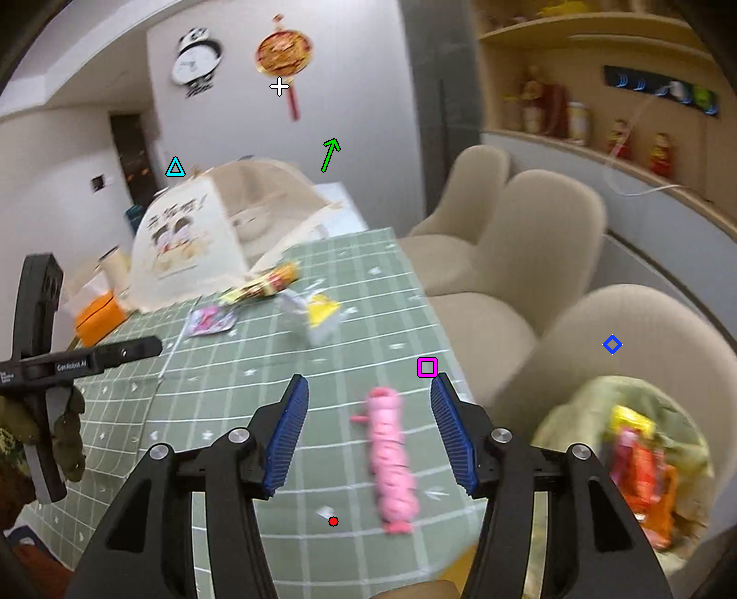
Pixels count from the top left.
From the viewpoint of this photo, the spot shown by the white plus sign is 1.38 metres away.
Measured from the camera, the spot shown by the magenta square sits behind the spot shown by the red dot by 0.13 metres.
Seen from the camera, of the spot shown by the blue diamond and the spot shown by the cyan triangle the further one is the spot shown by the cyan triangle.
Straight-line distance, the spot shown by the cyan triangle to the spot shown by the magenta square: 2.21 metres.
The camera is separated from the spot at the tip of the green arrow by 1.70 metres.
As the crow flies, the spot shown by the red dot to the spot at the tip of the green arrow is 2.03 metres.
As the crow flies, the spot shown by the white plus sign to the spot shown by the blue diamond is 2.09 metres.
